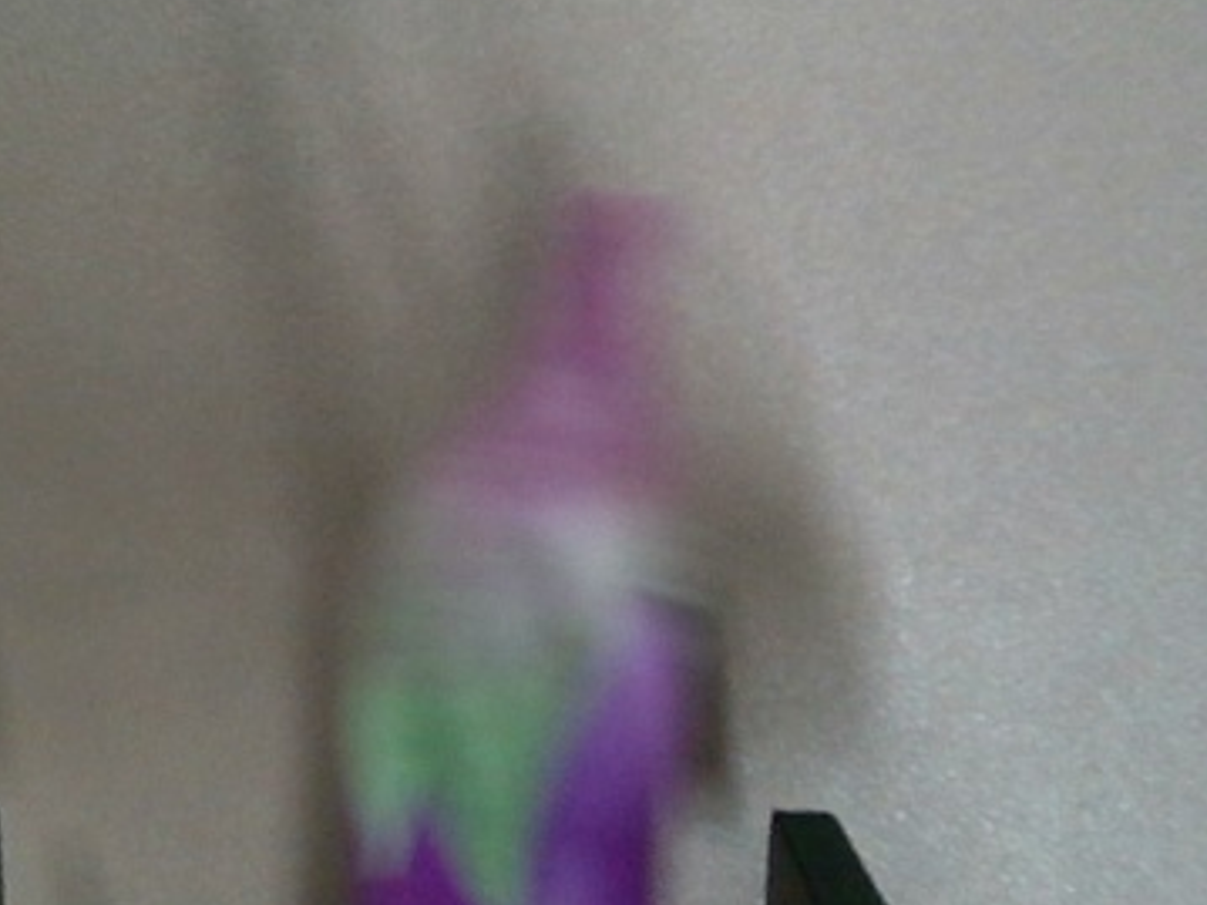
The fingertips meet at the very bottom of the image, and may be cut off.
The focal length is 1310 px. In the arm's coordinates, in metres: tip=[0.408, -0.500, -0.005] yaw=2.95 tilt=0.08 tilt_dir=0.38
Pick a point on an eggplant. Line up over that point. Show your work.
Eggplant: pixel (522, 852)
Where the gripper would land: (386, 884)
Offset right in the picture ≈ 0.018 m
Offset up in the picture ≈ 0.014 m
Picture right, in the arm's axes = (cos(yaw), sin(yaw)) = (cos(2.95), sin(2.95)) = (-0.982, 0.190)
Picture up, in the arm's axes = (-sin(yaw), cos(yaw)) = (-0.190, -0.982)
Move = offset right × picture right + offset up × picture up = 0.018 × (-0.982, 0.190) + 0.014 × (-0.190, -0.982) = (-0.020, -0.010) m
New position = tip + move = (0.408, -0.500) + (-0.020, -0.010) = (0.388, -0.510) m
Distance to move = √((-0.020)² + (-0.010)²) = 0.022 m
Lined up already (within 0.02 m)? 0.022 ≥ 0.02, so no
